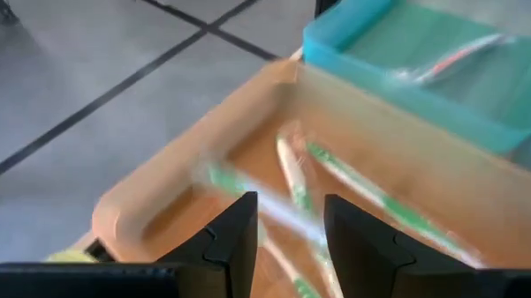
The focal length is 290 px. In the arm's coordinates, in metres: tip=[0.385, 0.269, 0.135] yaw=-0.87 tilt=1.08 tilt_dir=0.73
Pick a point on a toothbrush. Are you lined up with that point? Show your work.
Toothbrush: pixel (307, 296)
Where the gripper would land if lowered vertically: (289, 295)
Gap right in the image ≈ 0.012 m
Gap up in the image ≈ -0.002 m
Image right, in the arm's axes = (cos(yaw), sin(yaw)) = (cos(-0.87), sin(-0.87)) = (0.645, -0.764)
Image up, in the arm's axes = (-sin(yaw), cos(yaw)) = (0.764, 0.645)
Move = gap right · image right + gap up · image up = 0.012 · (0.645, -0.764) + (-0.002) · (0.764, 0.645) = (0.006, -0.010) m
Goal = tip + move = (0.385, 0.269) + (0.006, -0.010) = (0.391, 0.259) m
Length of the move = √(0.006² + (-0.010)²) = 0.012 m
Lined up (within 0.02 m)? 0.012 < 0.02, so yes
